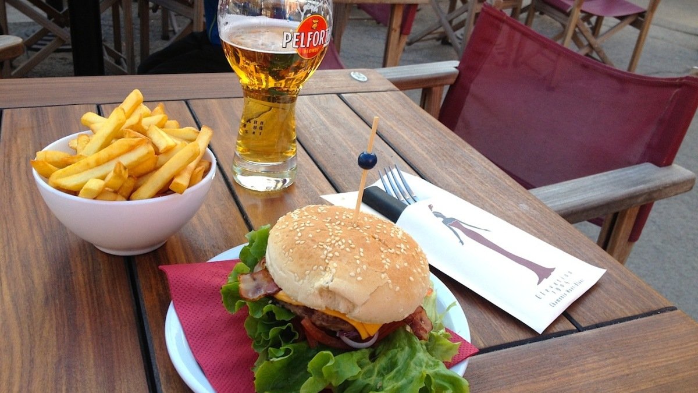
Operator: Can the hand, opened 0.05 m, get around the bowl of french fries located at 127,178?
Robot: no
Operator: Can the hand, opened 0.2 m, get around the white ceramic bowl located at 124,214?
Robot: yes
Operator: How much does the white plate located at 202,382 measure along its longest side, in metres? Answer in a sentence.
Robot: In real life, the white plate located at 202,382 is about 0.215 m long.
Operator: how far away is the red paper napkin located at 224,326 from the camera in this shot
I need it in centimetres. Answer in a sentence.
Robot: The z-distance from the camera to the red paper napkin located at 224,326 is 62.9 cm.
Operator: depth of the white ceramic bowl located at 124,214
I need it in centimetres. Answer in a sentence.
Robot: The distance between the lens and the white ceramic bowl located at 124,214 is 63.3 cm.
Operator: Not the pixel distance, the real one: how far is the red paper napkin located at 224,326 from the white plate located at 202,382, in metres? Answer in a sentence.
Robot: The straight-line distance between the red paper napkin located at 224,326 and the white plate located at 202,382 is 0.060 m.
